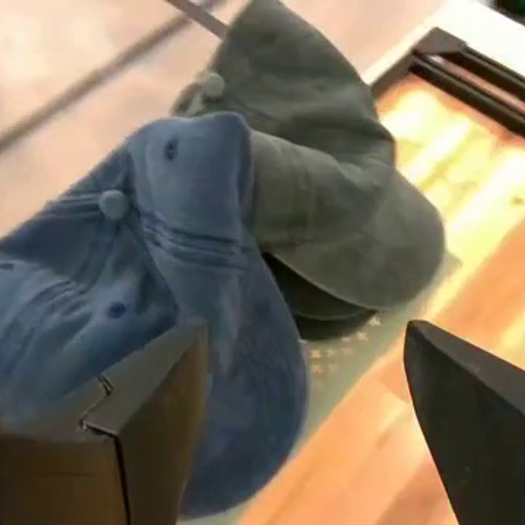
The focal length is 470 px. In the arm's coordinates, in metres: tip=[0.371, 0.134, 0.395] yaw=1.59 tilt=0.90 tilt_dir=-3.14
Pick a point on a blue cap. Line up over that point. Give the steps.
Blue cap: at (102, 293)
Going straight down, the gripper lands at: (269, 504)
Gap right in the image ≈ -0.094 m
Gap up in the image ≈ 0.076 m
Image right, in the arm's axes = (cos(yaw), sin(yaw)) = (cos(1.59), sin(1.59)) = (-0.019, 1.000)
Image up, in the arm's axes = (-sin(yaw), cos(yaw)) = (-1.000, -0.019)
Move = gap right × image right + gap up × image up = -0.094 × (-0.019, 1.000) + 0.076 × (-1.000, -0.019) = (-0.074, -0.095) m
Goal = tip + move = (0.371, 0.134) + (-0.074, -0.095) = (0.297, 0.039) m
Distance to move = √((-0.074)² + (-0.095)²) = 0.120 m
Already lined up (within 0.02 m)? 0.120 ≥ 0.02, so no
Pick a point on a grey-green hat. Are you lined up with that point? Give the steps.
Grey-green hat: at (320, 175)
Going straight down, the gripper lands at: (269, 504)
Gap right in the image ≈ 0.023 m
Gap up in the image ≈ 0.143 m
Image right, in the arm's axes = (cos(yaw), sin(yaw)) = (cos(1.59), sin(1.59)) = (-0.019, 1.000)
Image up, in the arm's axes = (-sin(yaw), cos(yaw)) = (-1.000, -0.019)
Move = gap right × image right + gap up × image up = 0.023 × (-0.019, 1.000) + 0.143 × (-1.000, -0.019) = (-0.143, 0.020) m
Goal = tip + move = (0.371, 0.134) + (-0.143, 0.020) = (0.228, 0.154) m
Distance to move = √((-0.143)² + 0.020²) = 0.144 m
Lined up (within 0.02 m)? 0.144 ≥ 0.02, so no
